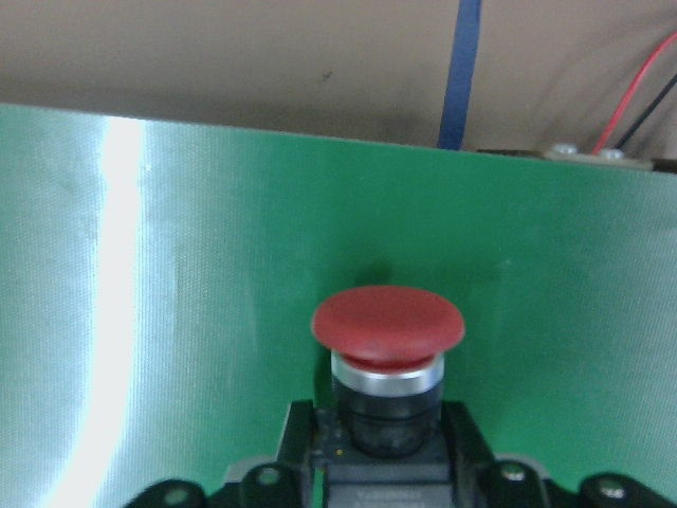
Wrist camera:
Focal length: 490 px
Please verify whether the lens is less than 30 centimeters from the spot at [652, 307]. (Y/N) Y
Which is closest to the camera between the spot at [569, 23] and the spot at [544, 324]? spot at [544, 324]
What distance is the spot at [487, 260] from the camera at? In cm, please. Digits only. 15.0
For the spot at [275, 488] and the spot at [59, 309], which is farther from the camera? spot at [59, 309]
Depth estimate for the spot at [523, 237], please. In cm, please. Digits only. 14.8
I'd like to know the distance between the spot at [59, 309] and the spot at [569, 23]. In cm, please. Digits only. 21.9
distance from the spot at [523, 237] to the spot at [487, 260]? In cm, please. Digits only. 1.3
